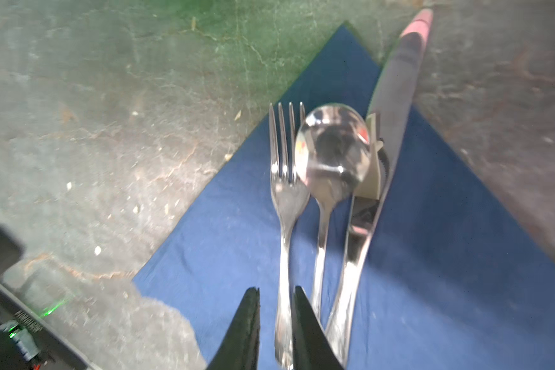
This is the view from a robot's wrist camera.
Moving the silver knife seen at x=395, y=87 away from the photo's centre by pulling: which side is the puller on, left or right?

right

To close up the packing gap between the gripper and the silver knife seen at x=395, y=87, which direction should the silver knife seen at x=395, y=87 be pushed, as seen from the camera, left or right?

left

